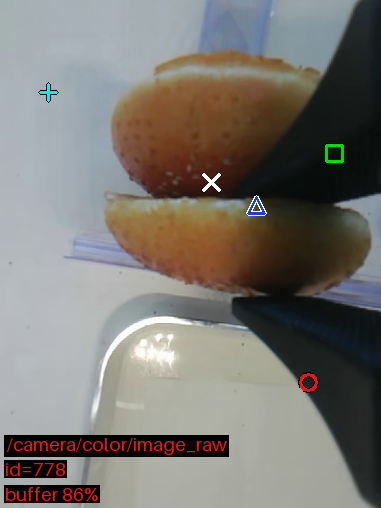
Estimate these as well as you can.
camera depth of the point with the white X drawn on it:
12.5 cm.
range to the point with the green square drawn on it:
6.6 cm.
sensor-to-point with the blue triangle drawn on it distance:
10.3 cm.
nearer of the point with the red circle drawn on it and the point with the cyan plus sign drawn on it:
The point with the red circle drawn on it.
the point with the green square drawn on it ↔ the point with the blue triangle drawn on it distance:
3.7 cm.
